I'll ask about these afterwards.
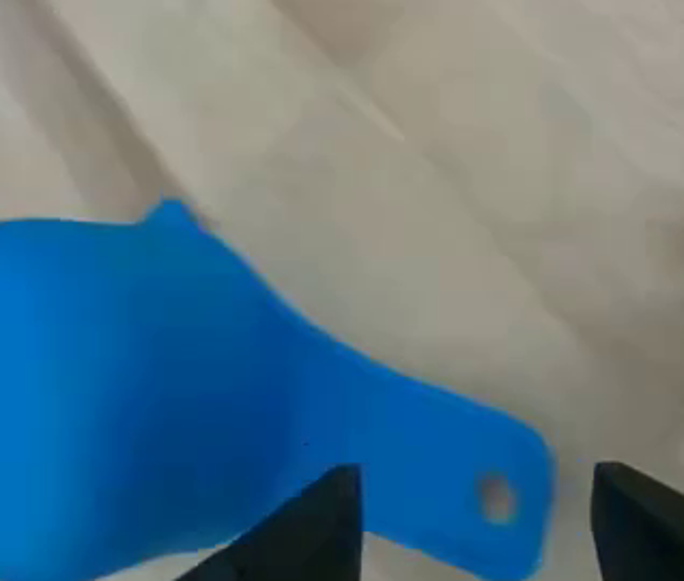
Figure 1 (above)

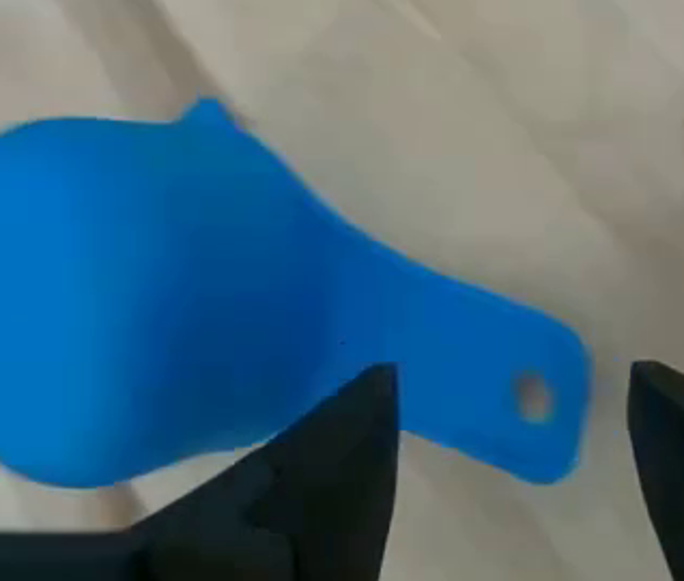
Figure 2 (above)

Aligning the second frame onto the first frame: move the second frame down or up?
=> down
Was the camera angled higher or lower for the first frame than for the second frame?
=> higher
